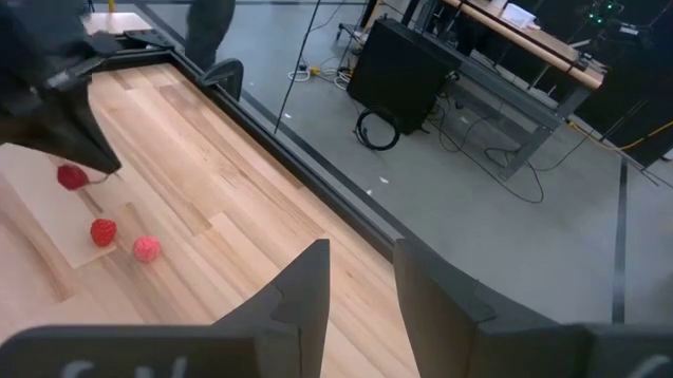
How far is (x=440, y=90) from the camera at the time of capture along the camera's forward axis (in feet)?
7.367

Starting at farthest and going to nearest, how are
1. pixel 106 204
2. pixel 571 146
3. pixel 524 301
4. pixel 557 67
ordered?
pixel 571 146 → pixel 557 67 → pixel 524 301 → pixel 106 204

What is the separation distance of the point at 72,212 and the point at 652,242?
3.706 metres

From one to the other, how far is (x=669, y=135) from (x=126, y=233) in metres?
4.641

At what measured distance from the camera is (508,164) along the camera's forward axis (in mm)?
2590

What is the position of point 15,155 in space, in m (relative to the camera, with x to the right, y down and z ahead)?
(-0.366, -0.038, 0.383)

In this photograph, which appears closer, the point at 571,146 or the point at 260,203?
the point at 260,203

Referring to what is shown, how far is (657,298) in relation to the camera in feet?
7.211

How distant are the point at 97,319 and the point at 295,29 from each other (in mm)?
3275

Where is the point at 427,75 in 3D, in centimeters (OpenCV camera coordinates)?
(58.3, -73.0, 219.7)

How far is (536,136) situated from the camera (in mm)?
2299

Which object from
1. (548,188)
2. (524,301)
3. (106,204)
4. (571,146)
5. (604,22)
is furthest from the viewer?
(571,146)

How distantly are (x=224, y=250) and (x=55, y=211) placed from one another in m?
0.178

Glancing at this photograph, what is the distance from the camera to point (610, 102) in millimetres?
3418

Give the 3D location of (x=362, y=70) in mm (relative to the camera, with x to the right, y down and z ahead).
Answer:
(186, -843, 2425)

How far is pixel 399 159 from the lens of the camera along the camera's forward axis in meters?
2.223

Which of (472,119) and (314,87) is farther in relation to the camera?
(472,119)

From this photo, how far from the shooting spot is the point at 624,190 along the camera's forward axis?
325.7 centimetres

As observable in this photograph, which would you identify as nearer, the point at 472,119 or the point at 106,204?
the point at 106,204

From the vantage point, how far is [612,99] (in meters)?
3.398

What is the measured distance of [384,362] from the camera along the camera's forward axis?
0.371 metres

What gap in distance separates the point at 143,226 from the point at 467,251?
1.752m

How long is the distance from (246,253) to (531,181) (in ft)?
9.279
